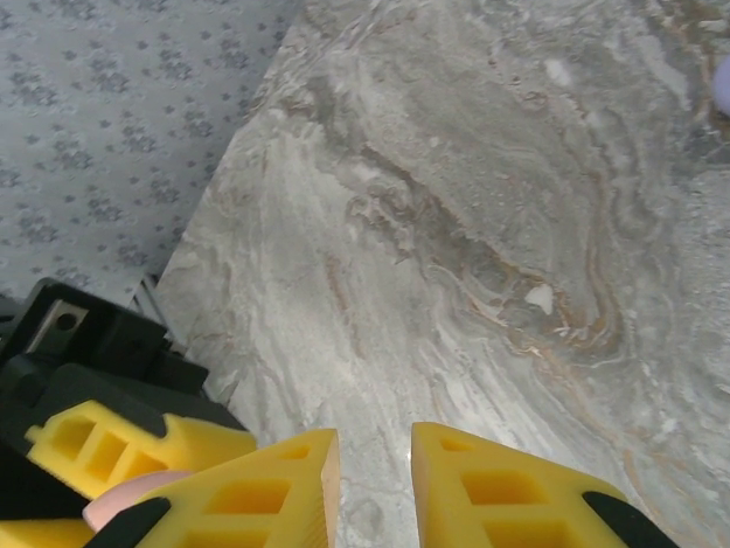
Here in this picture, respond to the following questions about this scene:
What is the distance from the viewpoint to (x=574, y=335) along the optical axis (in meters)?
0.295

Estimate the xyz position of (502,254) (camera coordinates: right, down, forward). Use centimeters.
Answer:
(10.4, -1.5, 34.3)

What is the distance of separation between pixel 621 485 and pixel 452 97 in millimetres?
330

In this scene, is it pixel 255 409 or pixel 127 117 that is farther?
pixel 127 117

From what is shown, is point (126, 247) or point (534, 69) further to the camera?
point (126, 247)

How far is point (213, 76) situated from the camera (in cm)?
67.1

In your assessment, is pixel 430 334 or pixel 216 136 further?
pixel 216 136

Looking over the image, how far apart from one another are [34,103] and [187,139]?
0.190 metres

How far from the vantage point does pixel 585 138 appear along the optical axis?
0.323 meters

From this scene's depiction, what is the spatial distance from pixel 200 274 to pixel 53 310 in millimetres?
500

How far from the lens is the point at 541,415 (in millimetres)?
296

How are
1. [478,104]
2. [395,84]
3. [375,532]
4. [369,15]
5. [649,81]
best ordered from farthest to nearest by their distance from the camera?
[369,15] → [395,84] → [478,104] → [375,532] → [649,81]

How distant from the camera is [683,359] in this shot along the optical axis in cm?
25.3

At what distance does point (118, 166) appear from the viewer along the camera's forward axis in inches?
25.61

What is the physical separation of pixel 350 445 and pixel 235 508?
335 mm

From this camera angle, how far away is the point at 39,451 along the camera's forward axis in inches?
4.75

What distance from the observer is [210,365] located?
1.831 feet

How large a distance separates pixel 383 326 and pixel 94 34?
1.710ft

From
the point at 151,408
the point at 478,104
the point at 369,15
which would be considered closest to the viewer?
the point at 151,408

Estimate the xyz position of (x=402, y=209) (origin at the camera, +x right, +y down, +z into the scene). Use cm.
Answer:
(3.4, -5.9, 41.9)

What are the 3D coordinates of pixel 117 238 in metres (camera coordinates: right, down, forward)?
(-0.377, -0.054, 0.695)

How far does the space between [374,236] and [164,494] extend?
1.234 feet

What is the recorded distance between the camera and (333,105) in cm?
52.9
